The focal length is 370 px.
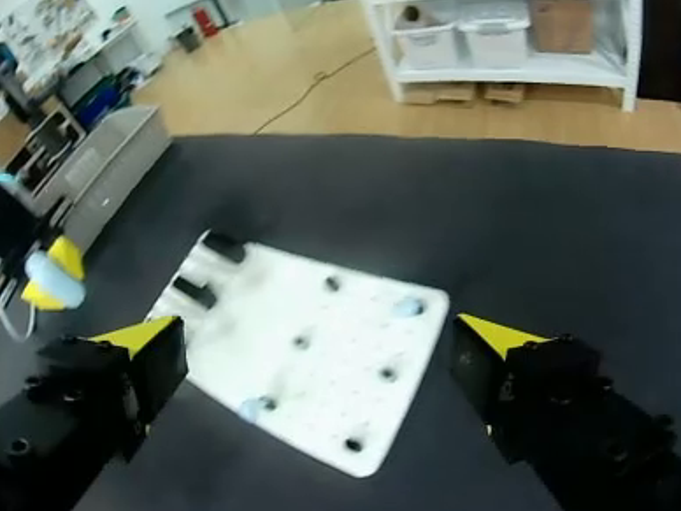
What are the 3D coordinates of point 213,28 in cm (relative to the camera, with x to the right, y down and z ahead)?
(-153.1, -264.0, 362.6)

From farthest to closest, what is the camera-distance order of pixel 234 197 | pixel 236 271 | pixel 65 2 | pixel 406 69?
pixel 65 2
pixel 406 69
pixel 234 197
pixel 236 271

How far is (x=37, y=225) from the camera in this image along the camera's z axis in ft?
0.902

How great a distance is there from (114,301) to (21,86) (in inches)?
83.96

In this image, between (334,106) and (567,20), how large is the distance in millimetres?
1278

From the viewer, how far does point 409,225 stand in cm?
35.0

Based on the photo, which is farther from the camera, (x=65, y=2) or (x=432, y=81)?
(x=65, y=2)

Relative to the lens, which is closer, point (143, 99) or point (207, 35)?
point (143, 99)

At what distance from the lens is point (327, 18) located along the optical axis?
8.880 feet

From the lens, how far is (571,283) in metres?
0.258

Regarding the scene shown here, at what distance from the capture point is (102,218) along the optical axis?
0.550 meters

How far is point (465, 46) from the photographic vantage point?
1.414 metres

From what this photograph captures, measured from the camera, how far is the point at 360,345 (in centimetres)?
29.5

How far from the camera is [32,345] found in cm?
44.1

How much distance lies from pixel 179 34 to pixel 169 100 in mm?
1395

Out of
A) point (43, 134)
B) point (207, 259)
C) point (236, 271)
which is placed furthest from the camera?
point (43, 134)

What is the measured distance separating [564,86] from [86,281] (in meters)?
1.865

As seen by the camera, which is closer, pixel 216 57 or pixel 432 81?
pixel 432 81

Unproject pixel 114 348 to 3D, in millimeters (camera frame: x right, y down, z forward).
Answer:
(-52, 24, 74)

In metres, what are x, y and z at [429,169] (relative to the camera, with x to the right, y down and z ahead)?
(0.095, -0.090, 0.380)

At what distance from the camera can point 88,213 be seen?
20.50 inches

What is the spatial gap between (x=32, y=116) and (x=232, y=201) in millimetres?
2240

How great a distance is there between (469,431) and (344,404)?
0.312 feet
